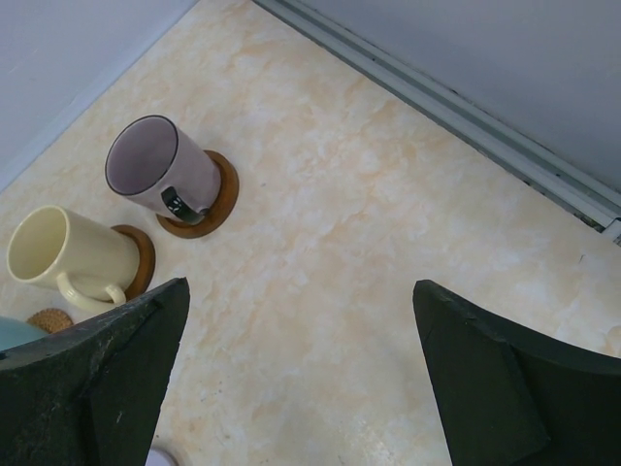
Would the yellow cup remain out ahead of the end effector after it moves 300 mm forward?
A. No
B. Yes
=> A
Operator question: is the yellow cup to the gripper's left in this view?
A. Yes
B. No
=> A
